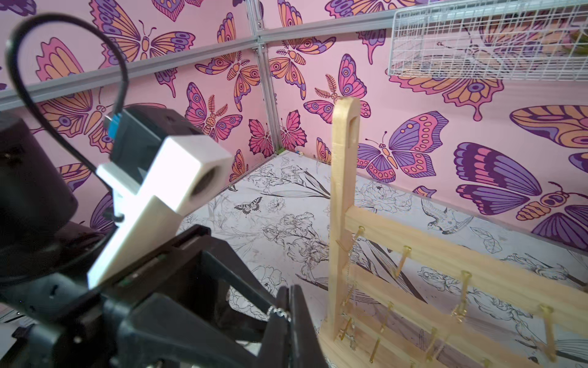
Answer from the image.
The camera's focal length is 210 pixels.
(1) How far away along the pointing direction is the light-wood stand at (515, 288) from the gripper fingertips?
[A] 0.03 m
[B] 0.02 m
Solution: A
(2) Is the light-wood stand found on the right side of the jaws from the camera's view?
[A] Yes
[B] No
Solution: A
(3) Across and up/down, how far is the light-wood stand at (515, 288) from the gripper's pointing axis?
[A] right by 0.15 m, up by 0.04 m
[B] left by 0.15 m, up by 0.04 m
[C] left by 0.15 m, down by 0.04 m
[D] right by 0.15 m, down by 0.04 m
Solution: D
